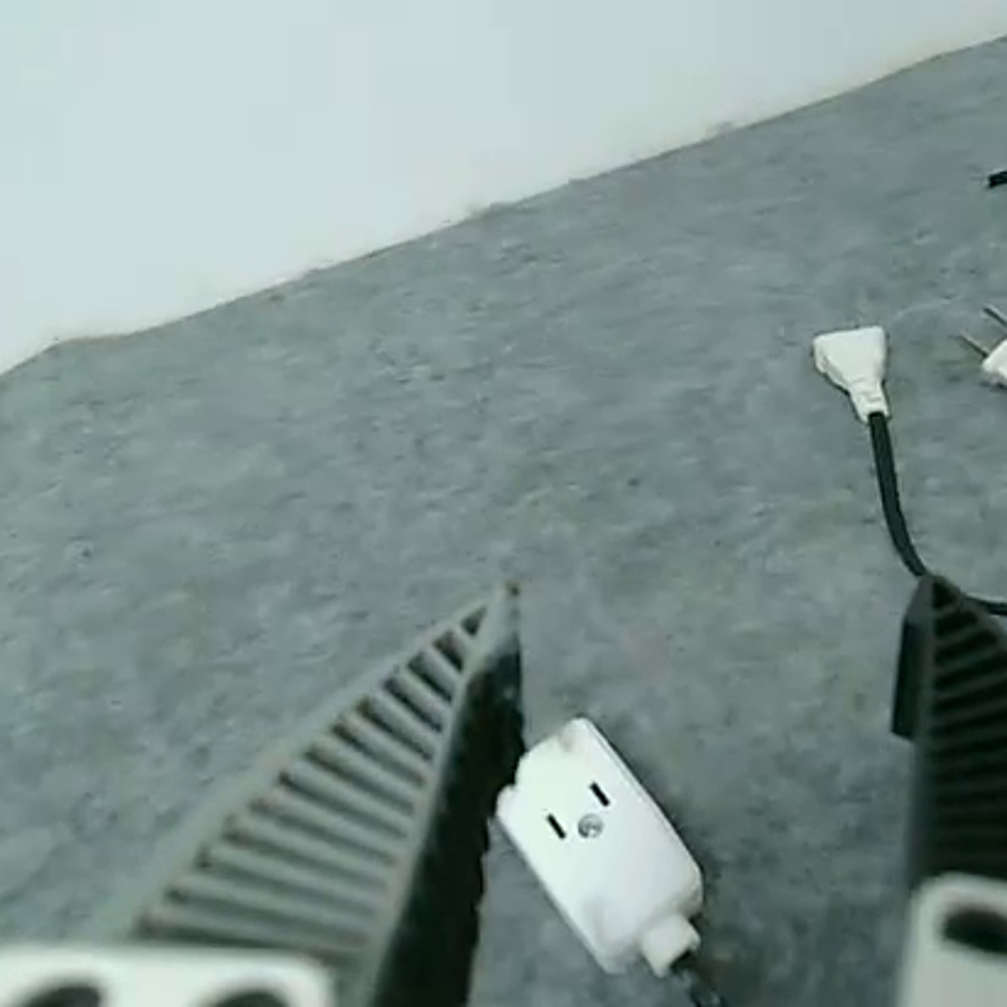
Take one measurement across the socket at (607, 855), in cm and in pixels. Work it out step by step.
Real size ≈ 3.0 cm
Edges: (549, 896), (664, 816)
Size in the image = sqrt((664 - 549)^2 + (896 - 816)^2) = 140 px
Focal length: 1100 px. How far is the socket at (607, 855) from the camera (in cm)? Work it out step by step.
Distance from the camera = focal length * real size / size in the image = 1100 * 3.0 / 140 = 23.6 cm
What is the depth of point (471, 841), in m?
0.099
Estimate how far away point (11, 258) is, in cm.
42.6
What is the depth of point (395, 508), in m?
0.360
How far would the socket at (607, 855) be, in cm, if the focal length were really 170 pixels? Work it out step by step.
Distance from the camera = focal length * real size / size in the image = 170 * 3.0 / 140 = 3.6 cm
